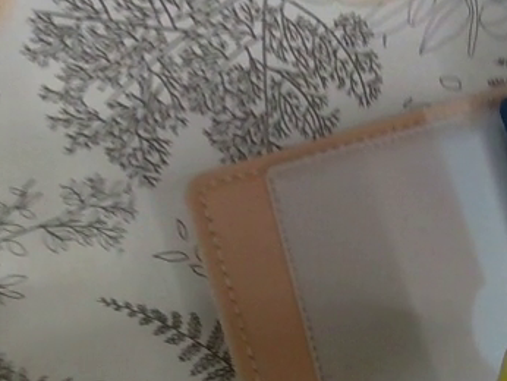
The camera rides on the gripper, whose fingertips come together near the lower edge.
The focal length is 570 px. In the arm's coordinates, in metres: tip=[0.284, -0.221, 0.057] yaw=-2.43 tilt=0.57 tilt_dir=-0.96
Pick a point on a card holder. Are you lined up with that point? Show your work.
Card holder: pixel (377, 265)
Spot straight below the gripper: (200, 337)
Error right in the image ≈ 0.043 m
Error up in the image ≈ 0.016 m
Image right, in the arm's axes = (cos(yaw), sin(yaw)) = (cos(-2.43), sin(-2.43)) = (-0.757, -0.653)
Image up, in the arm's axes = (-sin(yaw), cos(yaw)) = (0.653, -0.757)
Move = error right × image right + error up × image up = 0.043 × (-0.757, -0.653) + 0.016 × (0.653, -0.757) = (-0.022, -0.040) m
New position = tip + move = (0.284, -0.221) + (-0.022, -0.040) = (0.262, -0.261) m
Length of the move = √((-0.022)² + (-0.040)²) = 0.046 m
Lined up (within 0.02 m)? 0.046 ≥ 0.02, so no
